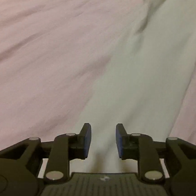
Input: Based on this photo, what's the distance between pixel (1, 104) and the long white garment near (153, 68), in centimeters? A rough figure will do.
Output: I'd say 30 centimeters.
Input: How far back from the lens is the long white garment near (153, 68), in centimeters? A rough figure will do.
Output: It's 31 centimeters away.
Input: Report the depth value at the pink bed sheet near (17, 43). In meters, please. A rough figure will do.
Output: Looks like 0.32 meters.
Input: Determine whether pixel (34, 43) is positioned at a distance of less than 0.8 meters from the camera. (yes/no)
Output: yes
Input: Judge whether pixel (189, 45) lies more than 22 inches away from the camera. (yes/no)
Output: no
